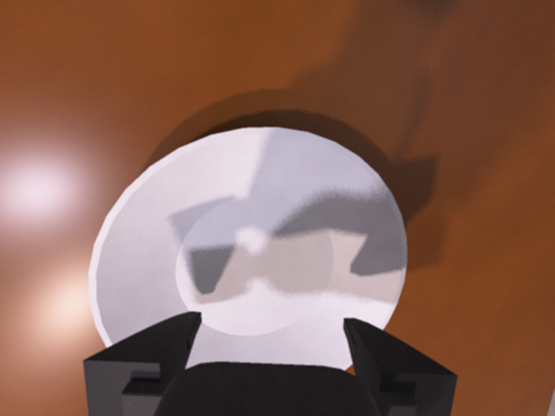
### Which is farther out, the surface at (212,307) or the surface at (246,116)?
The surface at (212,307) lies farther out.

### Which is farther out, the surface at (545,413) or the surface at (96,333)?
The surface at (545,413) lies farther out.

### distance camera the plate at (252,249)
Depth: 17.4 centimeters.

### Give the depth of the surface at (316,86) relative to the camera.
Around 15.7 centimeters.

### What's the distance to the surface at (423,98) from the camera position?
Roughly 17.1 centimeters.

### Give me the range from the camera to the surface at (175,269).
Somewhere near 16.8 centimeters.

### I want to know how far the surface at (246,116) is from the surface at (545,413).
~41.4 centimeters

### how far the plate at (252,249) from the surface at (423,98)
The distance is about 12.9 centimeters.

